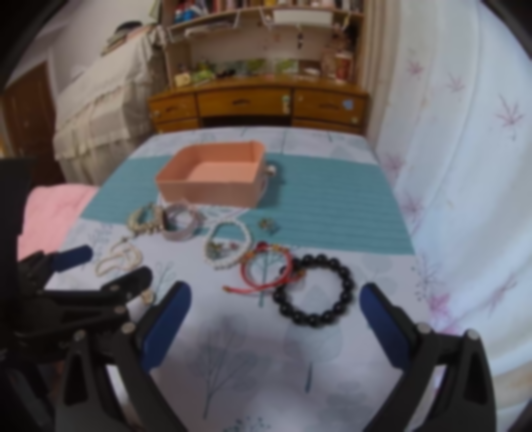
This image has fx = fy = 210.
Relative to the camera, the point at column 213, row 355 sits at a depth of 17.1 centimeters.
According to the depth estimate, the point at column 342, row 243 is 26.1 centimeters from the camera.
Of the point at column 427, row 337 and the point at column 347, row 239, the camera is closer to the point at column 427, row 337.
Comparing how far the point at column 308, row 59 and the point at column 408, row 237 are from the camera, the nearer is the point at column 408, row 237.
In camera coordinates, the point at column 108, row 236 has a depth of 27.2 centimeters.
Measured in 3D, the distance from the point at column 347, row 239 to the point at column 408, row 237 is 10.7 centimeters.
